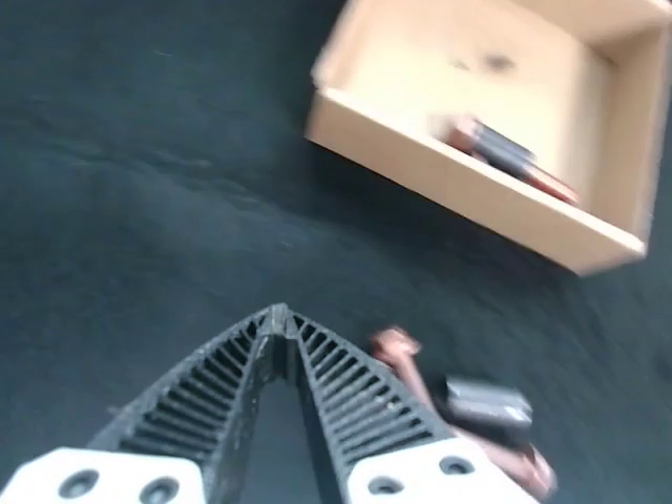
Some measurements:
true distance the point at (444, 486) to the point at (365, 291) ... 14.4cm
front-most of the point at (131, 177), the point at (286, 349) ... the point at (286, 349)
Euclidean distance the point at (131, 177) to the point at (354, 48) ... 12.7cm
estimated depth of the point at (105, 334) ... 18.6cm
